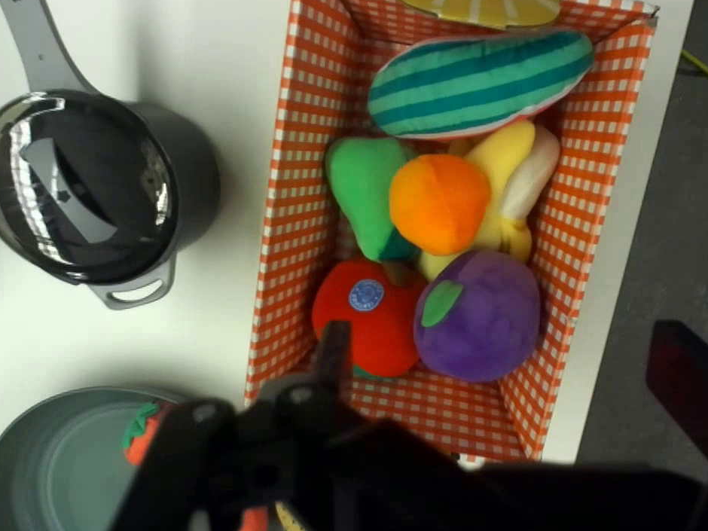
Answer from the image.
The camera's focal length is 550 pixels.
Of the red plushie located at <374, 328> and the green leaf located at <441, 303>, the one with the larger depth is the red plushie.
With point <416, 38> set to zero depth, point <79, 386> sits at 13.4 centimeters.
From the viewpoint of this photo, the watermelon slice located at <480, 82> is 25.9 centimeters away.
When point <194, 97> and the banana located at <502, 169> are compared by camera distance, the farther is point <194, 97>.
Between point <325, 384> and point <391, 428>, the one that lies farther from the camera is point <325, 384>.
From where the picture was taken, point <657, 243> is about 111.6 centimeters away.
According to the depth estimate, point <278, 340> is 35.3 centimeters from the camera.
